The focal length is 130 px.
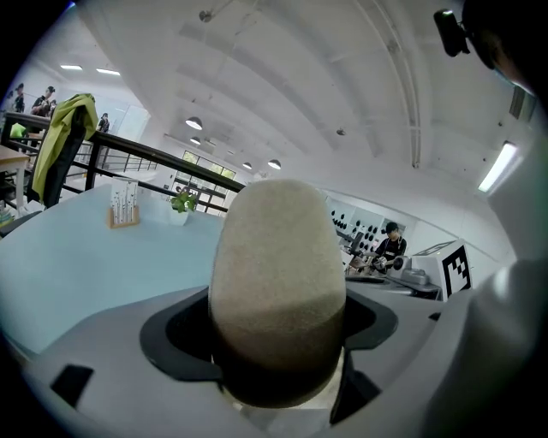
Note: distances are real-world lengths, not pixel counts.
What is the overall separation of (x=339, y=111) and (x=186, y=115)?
5.069 metres

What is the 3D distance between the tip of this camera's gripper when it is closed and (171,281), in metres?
0.266

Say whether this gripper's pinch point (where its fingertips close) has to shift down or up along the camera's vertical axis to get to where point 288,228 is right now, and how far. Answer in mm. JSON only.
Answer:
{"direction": "up", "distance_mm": 48}

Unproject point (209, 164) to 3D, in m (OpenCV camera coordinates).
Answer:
(-3.151, -2.739, 5.681)

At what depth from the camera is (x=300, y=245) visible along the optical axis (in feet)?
0.251

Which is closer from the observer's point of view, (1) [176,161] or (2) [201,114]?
(1) [176,161]

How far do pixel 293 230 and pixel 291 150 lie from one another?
5.335 meters

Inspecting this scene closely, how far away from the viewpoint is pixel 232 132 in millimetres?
4466

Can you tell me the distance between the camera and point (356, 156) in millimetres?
3322

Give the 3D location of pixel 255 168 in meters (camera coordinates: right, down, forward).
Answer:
(-0.882, -2.513, 6.023)

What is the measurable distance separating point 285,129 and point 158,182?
5.577m

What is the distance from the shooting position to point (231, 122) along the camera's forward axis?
3.984 metres

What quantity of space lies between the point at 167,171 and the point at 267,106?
4994 mm

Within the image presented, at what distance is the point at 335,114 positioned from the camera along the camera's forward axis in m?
2.439

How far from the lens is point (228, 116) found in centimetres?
369.5

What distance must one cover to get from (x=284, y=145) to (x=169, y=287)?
5299mm

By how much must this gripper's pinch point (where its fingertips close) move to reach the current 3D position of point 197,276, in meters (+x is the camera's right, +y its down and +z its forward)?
(-0.197, 0.086, 0.169)

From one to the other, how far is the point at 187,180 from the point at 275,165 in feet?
13.983

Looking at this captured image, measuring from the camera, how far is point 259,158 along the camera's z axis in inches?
217.12

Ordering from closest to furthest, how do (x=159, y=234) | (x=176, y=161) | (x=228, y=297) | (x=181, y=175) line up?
(x=228, y=297), (x=159, y=234), (x=176, y=161), (x=181, y=175)

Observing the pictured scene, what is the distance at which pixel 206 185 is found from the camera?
18.729 feet

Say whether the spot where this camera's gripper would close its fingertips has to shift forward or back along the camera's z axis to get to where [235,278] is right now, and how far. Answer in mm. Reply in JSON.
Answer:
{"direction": "back", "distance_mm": 38}

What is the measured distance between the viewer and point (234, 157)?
5.837m

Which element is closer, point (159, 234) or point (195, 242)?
point (159, 234)

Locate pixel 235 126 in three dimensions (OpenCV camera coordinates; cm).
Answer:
(-141.7, -354.5, 412.8)

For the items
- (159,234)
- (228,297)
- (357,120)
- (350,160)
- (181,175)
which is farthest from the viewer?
(181,175)
